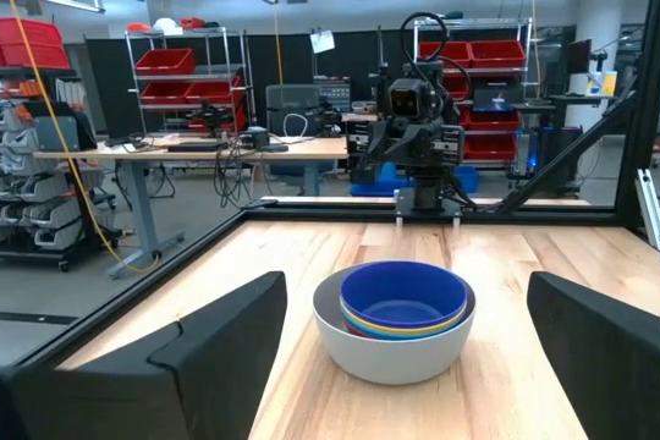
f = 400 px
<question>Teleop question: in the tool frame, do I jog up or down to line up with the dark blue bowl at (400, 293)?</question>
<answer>down</answer>
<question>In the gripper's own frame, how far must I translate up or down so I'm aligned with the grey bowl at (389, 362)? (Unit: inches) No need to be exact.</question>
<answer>down by 6 inches</answer>
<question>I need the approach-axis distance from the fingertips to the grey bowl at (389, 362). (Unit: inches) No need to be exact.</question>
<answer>7 inches</answer>
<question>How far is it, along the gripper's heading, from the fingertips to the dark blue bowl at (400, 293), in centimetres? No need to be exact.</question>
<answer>29 centimetres</answer>
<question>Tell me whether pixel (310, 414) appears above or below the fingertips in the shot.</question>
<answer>below</answer>
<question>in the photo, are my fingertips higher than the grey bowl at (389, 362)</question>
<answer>yes</answer>
